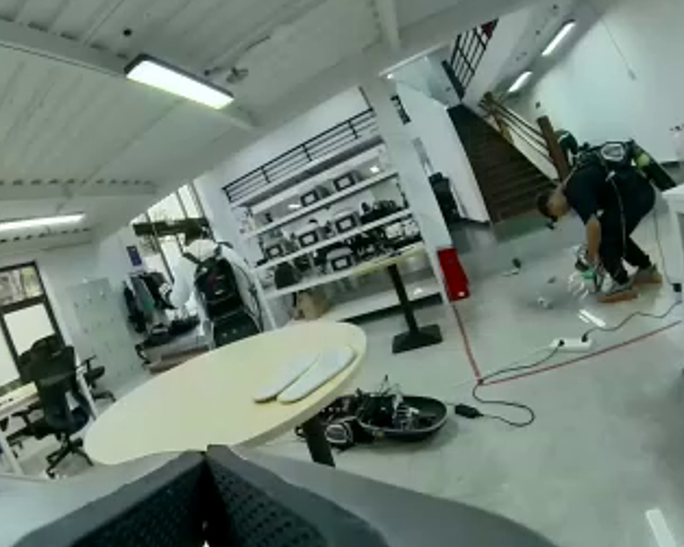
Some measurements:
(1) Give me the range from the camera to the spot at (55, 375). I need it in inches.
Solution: 74.9
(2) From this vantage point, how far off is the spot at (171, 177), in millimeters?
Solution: 4577
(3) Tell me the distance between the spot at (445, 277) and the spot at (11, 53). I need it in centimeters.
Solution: 403.6
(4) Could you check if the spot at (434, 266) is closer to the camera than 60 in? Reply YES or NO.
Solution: NO
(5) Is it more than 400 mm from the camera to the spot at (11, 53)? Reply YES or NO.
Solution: YES
